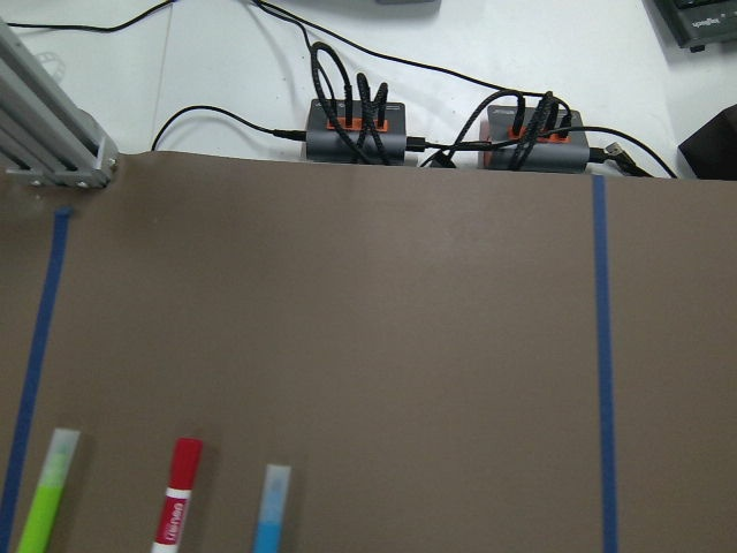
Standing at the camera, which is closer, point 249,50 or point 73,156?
point 73,156

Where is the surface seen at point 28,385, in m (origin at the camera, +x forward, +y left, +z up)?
(0.363, 0.233, -0.076)

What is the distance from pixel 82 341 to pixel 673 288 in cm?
43.2

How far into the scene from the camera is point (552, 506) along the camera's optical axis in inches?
14.09

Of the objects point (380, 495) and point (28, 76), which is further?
point (380, 495)

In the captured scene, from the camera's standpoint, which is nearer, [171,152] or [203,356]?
[203,356]

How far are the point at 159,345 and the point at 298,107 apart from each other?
28.5 cm

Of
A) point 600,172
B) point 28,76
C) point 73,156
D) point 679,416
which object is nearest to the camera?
point 28,76

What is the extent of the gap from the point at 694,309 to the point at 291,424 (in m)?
0.31

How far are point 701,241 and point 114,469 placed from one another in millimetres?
458

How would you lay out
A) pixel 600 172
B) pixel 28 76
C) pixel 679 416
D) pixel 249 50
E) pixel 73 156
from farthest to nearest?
1. pixel 249 50
2. pixel 600 172
3. pixel 679 416
4. pixel 73 156
5. pixel 28 76

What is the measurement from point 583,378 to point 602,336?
0.04m

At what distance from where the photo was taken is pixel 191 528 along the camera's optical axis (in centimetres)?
34.6

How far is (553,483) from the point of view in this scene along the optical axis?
0.36m

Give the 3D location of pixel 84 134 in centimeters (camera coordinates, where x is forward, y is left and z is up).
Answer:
(35.7, 19.1, 9.5)

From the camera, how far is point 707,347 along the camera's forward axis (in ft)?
1.28

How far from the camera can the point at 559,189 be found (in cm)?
41.6

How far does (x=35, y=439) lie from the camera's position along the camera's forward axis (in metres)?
0.35

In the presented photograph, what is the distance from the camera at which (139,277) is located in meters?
0.38

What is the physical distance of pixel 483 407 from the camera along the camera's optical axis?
0.37m

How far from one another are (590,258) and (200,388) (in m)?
0.30

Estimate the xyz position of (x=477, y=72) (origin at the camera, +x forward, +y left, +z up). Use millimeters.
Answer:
(557, -114, 212)

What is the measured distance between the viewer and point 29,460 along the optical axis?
352mm
